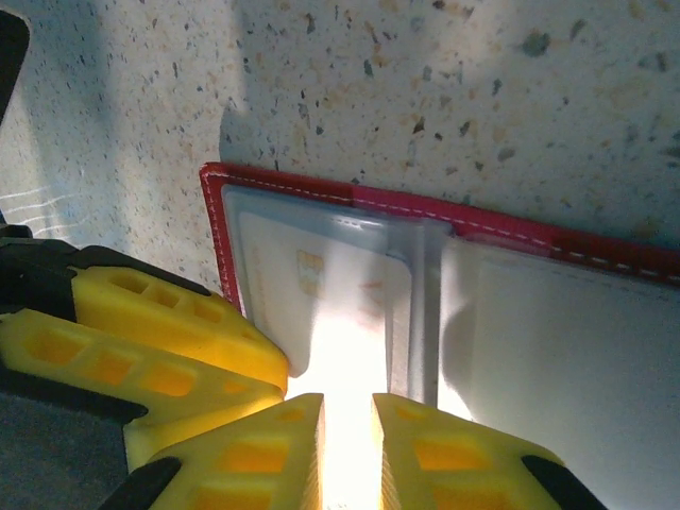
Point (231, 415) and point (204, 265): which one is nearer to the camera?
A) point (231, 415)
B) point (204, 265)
A
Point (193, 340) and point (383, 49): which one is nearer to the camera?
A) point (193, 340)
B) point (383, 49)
B
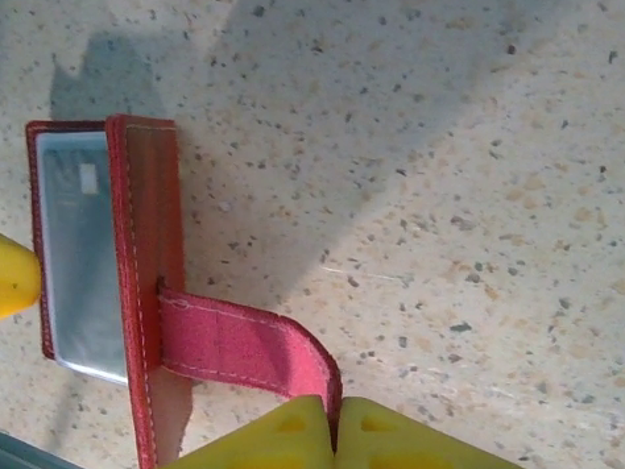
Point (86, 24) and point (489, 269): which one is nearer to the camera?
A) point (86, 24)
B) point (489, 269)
B
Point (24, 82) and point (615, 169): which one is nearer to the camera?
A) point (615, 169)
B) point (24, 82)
A
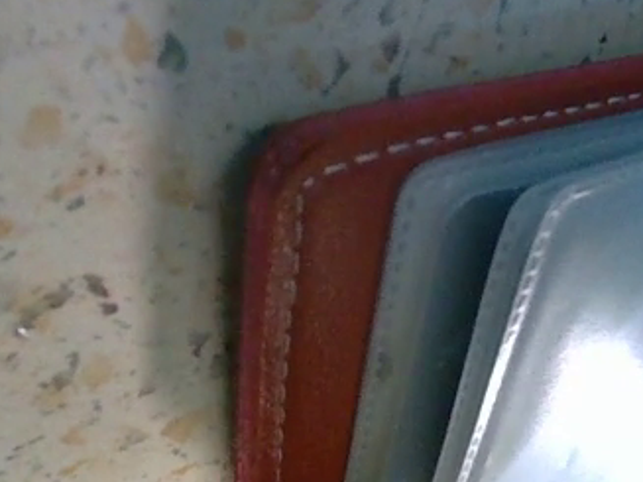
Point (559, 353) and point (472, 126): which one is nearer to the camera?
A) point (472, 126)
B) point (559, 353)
A
